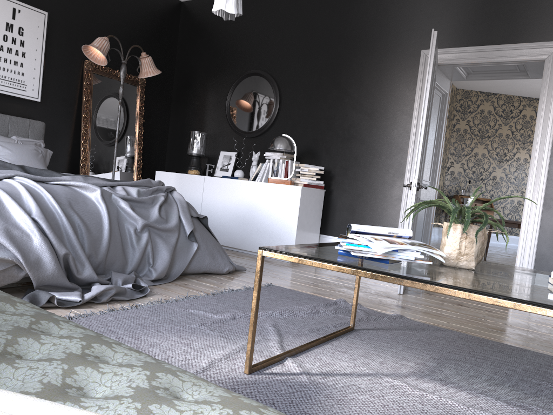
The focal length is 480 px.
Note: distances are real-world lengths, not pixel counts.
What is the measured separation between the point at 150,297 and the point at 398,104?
11.9 ft

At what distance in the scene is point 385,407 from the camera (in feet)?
6.27

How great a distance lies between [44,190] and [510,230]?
12.0m

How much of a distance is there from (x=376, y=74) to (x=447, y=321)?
126 inches

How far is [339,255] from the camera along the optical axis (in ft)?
6.75

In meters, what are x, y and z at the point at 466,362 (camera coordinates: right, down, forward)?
(1.03, 0.79, 2.60)

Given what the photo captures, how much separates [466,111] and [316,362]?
11505 mm

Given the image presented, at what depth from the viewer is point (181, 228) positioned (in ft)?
13.2

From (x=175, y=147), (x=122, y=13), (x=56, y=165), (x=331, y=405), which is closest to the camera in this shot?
(x=331, y=405)

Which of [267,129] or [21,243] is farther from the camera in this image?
[267,129]

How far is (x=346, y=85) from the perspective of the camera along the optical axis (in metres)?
5.81

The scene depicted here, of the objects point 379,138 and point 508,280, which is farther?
point 379,138

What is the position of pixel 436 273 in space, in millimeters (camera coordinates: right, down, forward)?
(617, 219, 1851)

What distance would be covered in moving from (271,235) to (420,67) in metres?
2.51

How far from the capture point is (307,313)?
10.5ft

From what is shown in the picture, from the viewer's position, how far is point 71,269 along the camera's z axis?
3039mm

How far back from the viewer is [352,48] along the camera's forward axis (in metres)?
5.78

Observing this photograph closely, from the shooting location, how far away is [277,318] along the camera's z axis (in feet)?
9.97

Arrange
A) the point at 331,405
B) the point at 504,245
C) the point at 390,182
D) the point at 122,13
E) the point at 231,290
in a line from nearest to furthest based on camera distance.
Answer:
the point at 331,405
the point at 231,290
the point at 390,182
the point at 122,13
the point at 504,245

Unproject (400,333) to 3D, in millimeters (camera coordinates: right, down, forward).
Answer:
(781, 734, 3018)

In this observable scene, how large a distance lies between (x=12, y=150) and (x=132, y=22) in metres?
2.80

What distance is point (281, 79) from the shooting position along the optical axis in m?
6.34

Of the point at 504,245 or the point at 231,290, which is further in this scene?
the point at 504,245
